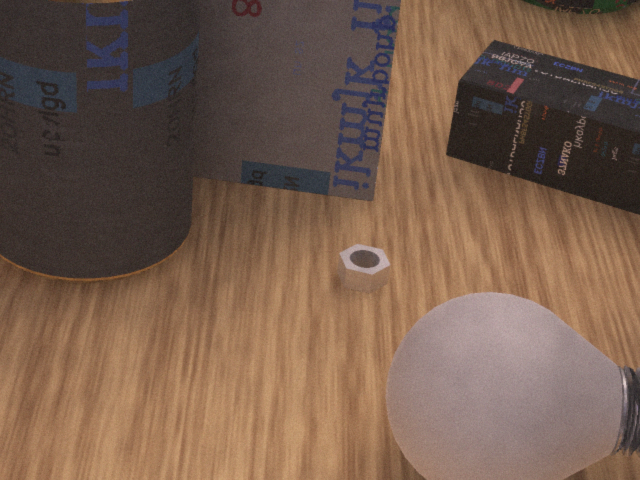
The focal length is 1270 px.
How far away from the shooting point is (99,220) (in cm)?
41.3

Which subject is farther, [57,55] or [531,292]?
[531,292]

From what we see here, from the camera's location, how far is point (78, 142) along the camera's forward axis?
39.5 cm

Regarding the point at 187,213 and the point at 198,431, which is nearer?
the point at 198,431

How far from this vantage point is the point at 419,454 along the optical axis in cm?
34.3

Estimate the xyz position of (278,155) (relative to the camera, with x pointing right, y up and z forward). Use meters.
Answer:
(-0.016, 0.032, 0.482)

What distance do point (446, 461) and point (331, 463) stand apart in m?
0.05

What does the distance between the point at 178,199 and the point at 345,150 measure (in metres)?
0.08

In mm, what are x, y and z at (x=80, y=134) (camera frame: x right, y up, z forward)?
(-74, 33, 393)

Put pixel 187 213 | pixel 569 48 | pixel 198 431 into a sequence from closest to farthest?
pixel 198 431, pixel 187 213, pixel 569 48

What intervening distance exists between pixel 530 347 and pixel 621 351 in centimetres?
10.5

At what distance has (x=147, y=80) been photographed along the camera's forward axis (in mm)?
391

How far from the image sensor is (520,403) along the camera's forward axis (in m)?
0.33

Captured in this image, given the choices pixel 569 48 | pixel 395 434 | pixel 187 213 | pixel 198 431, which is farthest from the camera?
pixel 569 48

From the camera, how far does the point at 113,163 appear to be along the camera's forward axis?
402 millimetres

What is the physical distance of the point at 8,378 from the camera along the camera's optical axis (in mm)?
389

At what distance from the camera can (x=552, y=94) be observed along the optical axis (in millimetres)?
499

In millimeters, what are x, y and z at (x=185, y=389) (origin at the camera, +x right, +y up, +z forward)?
(-42, -46, 392)

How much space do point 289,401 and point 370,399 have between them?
26 mm

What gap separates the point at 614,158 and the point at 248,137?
14.2 centimetres

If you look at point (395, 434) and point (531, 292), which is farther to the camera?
point (531, 292)

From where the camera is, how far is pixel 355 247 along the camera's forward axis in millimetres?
448

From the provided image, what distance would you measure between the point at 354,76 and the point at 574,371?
0.537ft
